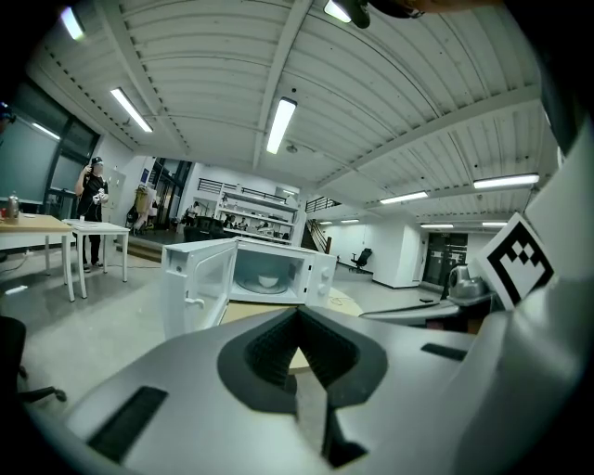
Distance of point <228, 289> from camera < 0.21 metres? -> no
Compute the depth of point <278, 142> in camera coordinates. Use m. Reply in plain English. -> 2.0 metres from the camera.
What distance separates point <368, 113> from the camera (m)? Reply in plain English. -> Maybe 1.4 metres.
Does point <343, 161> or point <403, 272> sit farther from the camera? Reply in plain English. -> Point <403, 272>, it's more distant.
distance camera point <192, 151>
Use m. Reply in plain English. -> Point <192, 151> sits about 2.9 metres away.
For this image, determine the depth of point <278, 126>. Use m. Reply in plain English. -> 1.6 metres or so.
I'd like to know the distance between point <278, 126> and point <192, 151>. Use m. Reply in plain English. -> roughly 2.9 metres
